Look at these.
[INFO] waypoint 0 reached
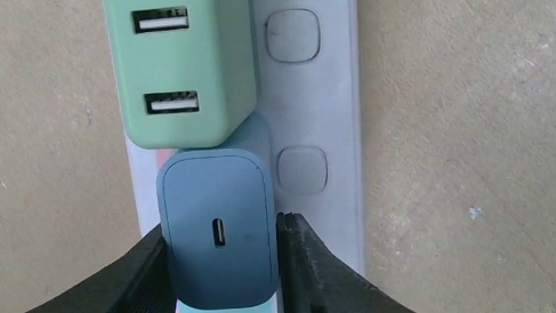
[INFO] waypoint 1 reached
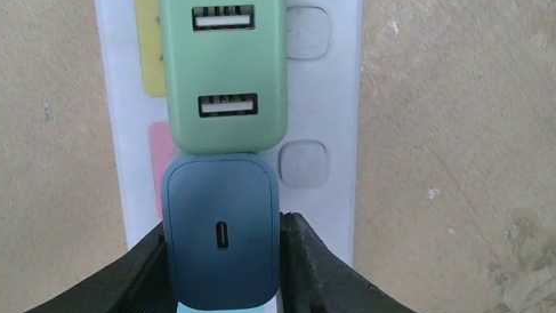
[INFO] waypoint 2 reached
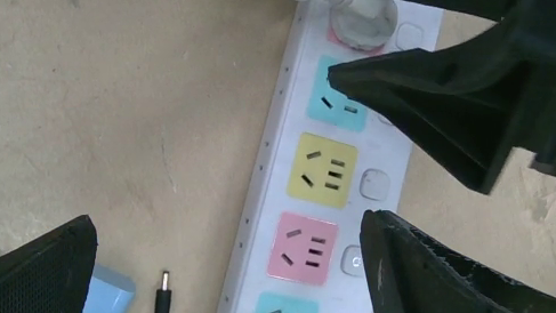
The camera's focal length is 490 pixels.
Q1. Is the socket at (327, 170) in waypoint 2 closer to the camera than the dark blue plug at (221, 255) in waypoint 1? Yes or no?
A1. No

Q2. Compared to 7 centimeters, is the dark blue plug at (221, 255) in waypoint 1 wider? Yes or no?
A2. No

